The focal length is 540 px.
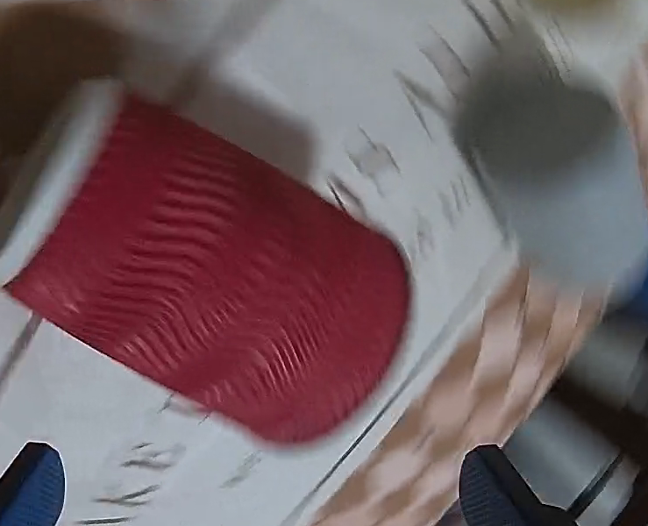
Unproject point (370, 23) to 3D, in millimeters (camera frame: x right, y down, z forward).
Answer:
(16, -74, 154)

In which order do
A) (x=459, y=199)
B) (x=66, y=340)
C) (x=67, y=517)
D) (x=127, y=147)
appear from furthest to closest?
1. (x=459, y=199)
2. (x=67, y=517)
3. (x=66, y=340)
4. (x=127, y=147)

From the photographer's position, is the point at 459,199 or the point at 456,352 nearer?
the point at 459,199

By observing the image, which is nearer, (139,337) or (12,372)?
(139,337)

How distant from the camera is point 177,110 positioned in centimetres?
13.2

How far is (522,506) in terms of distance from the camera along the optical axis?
3.45 inches

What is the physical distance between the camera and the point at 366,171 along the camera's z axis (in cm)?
17.9

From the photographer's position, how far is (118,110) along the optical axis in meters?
0.091

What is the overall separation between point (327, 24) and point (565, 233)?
0.360 feet

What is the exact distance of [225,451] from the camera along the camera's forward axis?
19.7 centimetres

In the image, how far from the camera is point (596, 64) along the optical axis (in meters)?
0.243

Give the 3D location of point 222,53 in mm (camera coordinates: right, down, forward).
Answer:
(-25, -55, 132)

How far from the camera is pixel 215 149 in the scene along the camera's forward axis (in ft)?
0.343

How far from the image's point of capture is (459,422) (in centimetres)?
30.6

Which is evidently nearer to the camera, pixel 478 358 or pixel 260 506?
pixel 260 506

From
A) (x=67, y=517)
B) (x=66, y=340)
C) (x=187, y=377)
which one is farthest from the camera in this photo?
(x=67, y=517)

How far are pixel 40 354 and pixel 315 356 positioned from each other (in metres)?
0.078

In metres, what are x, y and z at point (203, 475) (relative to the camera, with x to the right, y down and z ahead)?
(-0.046, 0.083, 0.196)

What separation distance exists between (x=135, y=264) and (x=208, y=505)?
0.494 ft

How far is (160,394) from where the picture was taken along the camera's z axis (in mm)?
166

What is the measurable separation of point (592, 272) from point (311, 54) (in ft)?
0.454

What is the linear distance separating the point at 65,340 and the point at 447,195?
0.149 m

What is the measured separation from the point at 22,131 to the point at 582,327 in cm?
37.8
